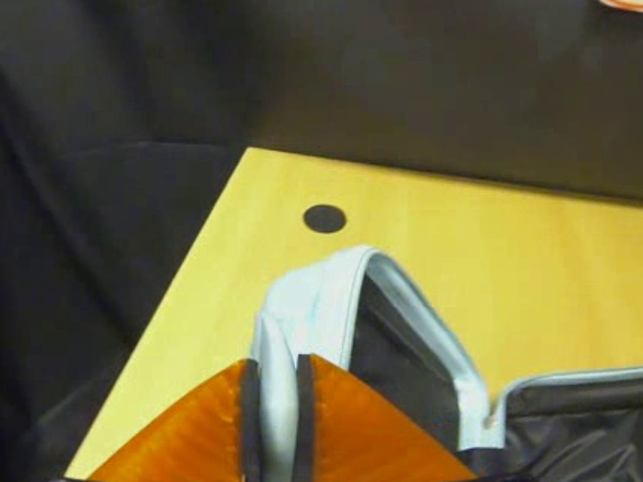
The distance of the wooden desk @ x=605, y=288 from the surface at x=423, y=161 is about 0.319 m.
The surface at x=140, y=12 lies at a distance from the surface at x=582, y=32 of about 0.552 m.
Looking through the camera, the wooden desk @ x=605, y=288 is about 0.537 m away.
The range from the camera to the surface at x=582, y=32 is 0.471 m.
